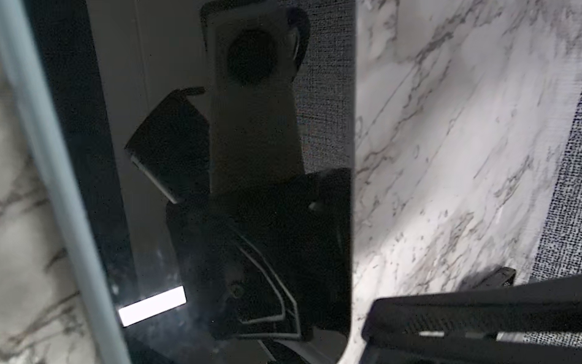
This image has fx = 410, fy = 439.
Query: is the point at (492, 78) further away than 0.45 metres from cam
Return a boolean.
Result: False
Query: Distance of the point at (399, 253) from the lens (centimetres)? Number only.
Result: 20.2
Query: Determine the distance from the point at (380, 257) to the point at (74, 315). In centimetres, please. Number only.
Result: 13.9
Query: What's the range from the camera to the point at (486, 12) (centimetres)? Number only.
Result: 22.4
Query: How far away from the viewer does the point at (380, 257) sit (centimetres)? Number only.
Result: 18.5
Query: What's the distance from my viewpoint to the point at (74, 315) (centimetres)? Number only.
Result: 7.1
